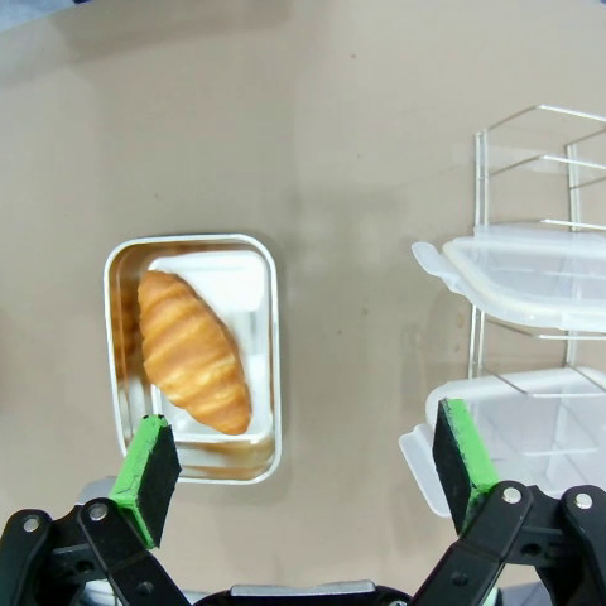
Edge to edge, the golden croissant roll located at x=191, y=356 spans 2.8 in.
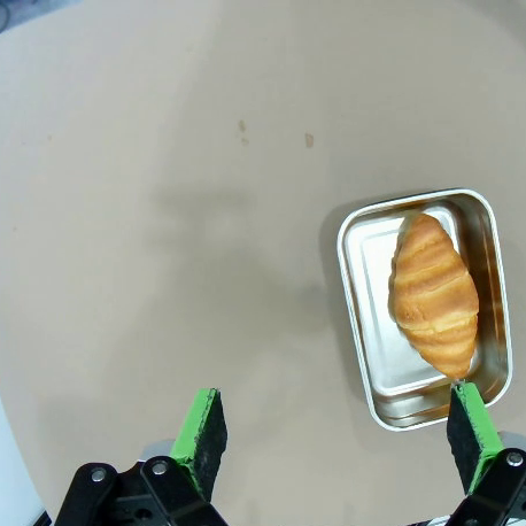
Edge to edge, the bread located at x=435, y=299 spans 2.7 in.
